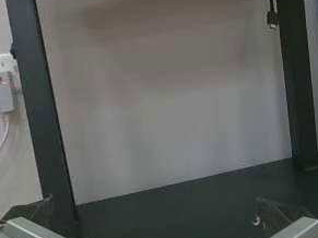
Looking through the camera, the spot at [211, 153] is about 39.9 inches away.
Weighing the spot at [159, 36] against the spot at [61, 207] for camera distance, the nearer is the spot at [61, 207].
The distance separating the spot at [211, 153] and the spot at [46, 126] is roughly 19.0 inches.
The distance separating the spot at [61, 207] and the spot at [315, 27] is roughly 25.8 inches.
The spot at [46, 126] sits 25.0 inches from the camera.
